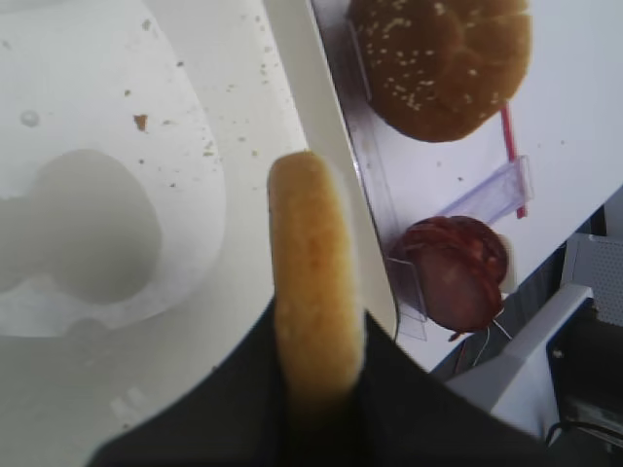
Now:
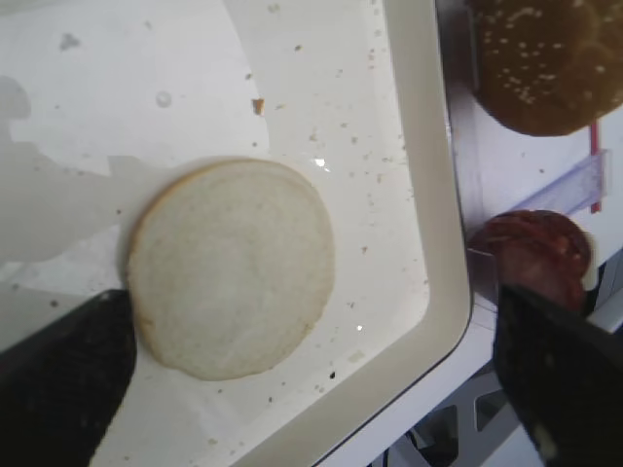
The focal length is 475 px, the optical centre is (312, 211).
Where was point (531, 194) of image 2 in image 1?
[451, 202]
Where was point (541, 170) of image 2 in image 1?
[460, 178]
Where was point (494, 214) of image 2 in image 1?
[411, 223]
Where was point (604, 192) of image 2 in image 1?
[527, 196]
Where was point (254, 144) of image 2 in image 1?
[141, 161]
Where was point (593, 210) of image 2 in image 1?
[519, 215]
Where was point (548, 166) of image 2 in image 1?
[467, 174]
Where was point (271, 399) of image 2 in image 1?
hidden
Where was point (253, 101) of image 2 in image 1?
[135, 117]
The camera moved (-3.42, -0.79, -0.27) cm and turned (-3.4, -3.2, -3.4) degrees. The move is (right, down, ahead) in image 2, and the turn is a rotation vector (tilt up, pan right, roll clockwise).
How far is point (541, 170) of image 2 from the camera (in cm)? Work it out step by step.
Match in image 1: (460, 178)
Lens distortion: small
Corrected for the turn = (460, 178) rotated by (3.4, 3.2, 3.4) degrees = (493, 158)
Parallax in x = 493 − 541 = -48 px
Pixels from centre = 493 − 312 = 181 px
Depth = (focal length × move right − pixels from centre × move ahead) ÷ parallax = (475 × (-3.42) − 181 × (-0.27)) ÷ (-48) = (-1624.5 − (-48.87)) ÷ (-48) = -1575.63 ÷ (-48) = 32.8 cm
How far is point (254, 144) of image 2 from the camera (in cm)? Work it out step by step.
Match in image 1: (141, 161)
Lens distortion: small
Corrected for the turn = (141, 161) rotated by (3.4, 3.2, 3.4) degrees = (173, 124)
Parallax in x = 173 − 254 = -81 px
Pixels from centre = 173 − 312 = -139 px
Depth = (focal length × move right − pixels from centre × move ahead) ÷ parallax = (475 × (-3.42) − (-139) × (-0.27)) ÷ (-81) = (-1624.5 − 37.53) ÷ (-81) = -1662.03 ÷ (-81) = 20.5 cm
